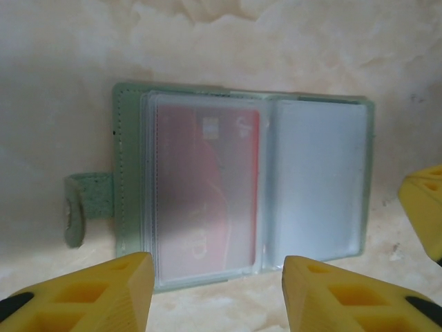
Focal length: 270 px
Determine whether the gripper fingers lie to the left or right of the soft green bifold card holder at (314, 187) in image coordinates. left
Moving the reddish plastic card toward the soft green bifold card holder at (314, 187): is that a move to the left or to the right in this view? right
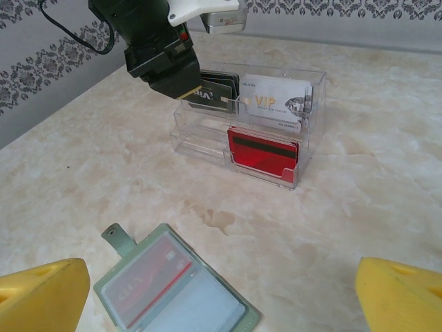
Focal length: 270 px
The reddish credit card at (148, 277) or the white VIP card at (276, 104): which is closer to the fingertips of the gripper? reddish credit card
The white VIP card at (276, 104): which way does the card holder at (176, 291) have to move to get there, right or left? right
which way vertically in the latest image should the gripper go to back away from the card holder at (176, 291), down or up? up
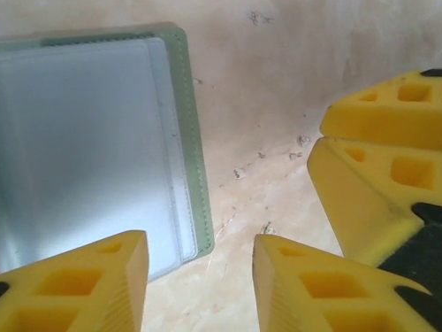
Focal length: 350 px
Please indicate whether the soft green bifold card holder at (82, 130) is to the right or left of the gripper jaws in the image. left
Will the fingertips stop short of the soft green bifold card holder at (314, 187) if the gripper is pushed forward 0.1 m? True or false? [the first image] False.
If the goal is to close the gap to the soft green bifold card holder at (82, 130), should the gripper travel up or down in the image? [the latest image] up
